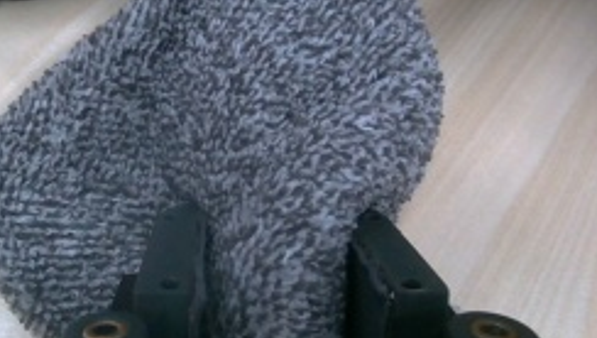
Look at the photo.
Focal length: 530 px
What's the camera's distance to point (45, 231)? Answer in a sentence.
The z-distance from the camera to point (45, 231) is 83 mm.

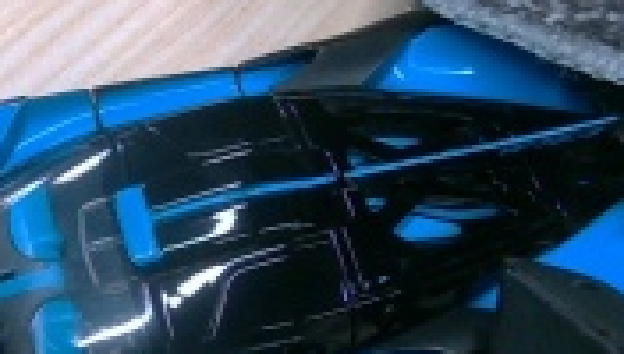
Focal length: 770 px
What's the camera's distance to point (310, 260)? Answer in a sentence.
The z-distance from the camera to point (310, 260) is 109 mm.

